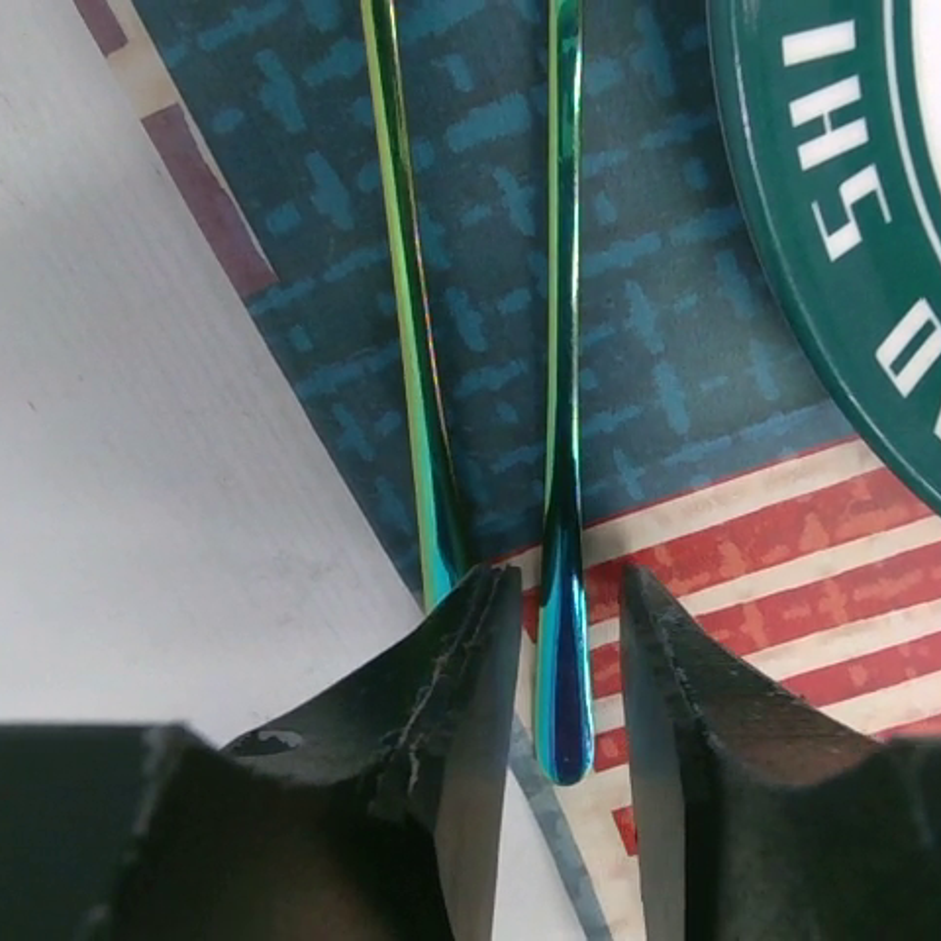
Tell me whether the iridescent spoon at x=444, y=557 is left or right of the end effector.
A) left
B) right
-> A
